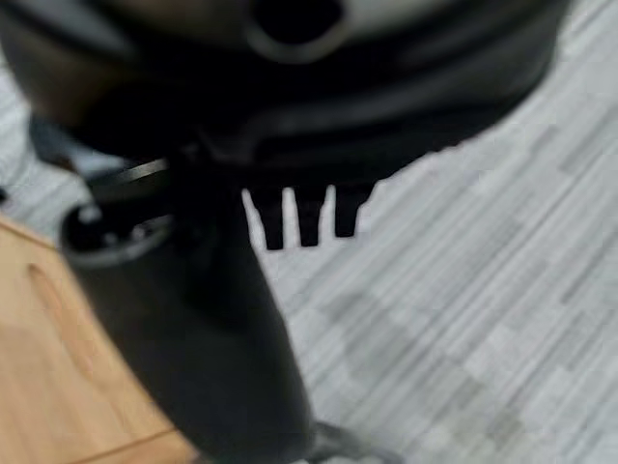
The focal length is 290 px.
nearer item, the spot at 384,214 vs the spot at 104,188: the spot at 104,188
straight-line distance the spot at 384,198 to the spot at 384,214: 3.9 cm
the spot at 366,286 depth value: 60.2 cm
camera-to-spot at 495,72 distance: 6.1 cm
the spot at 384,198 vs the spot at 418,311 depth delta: 9.4 cm
